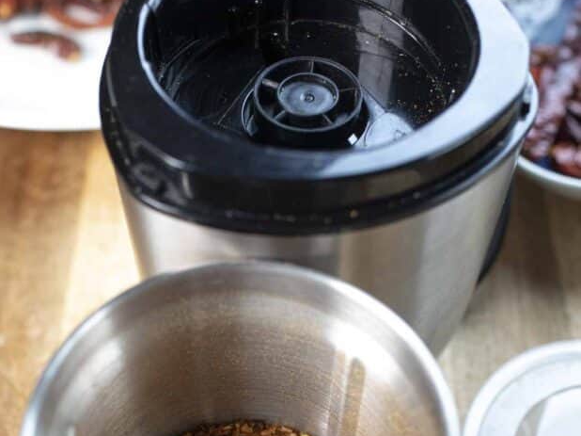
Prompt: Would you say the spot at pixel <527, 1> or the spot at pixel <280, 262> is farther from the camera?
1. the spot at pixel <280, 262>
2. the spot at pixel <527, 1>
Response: 2. the spot at pixel <527, 1>

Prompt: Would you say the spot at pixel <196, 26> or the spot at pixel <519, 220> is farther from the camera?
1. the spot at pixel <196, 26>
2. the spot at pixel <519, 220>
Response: 2. the spot at pixel <519, 220>

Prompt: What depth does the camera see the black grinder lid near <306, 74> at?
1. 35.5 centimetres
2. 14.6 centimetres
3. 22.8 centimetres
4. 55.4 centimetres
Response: 1. 35.5 centimetres

